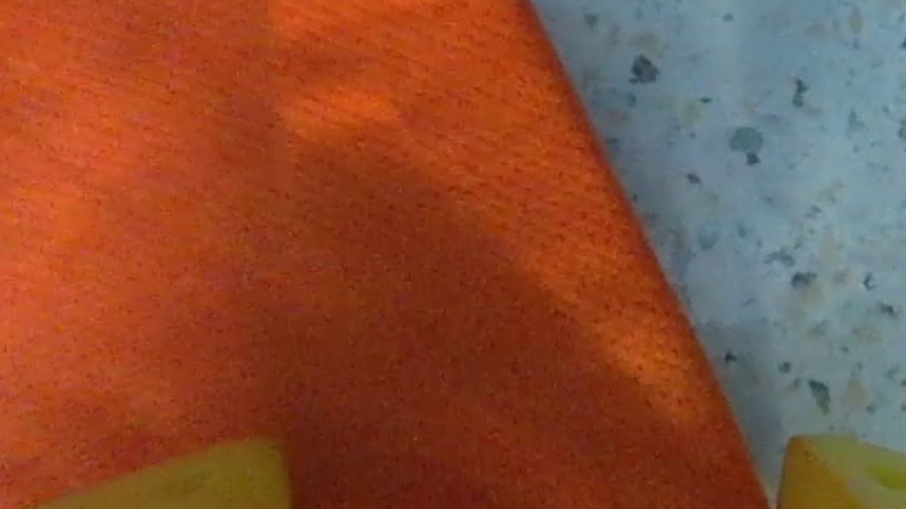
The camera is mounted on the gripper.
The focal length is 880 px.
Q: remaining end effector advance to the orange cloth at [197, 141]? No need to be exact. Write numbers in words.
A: Two centimetres.
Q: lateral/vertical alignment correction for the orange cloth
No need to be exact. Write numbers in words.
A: Left by four centimetres, up by three centimetres.
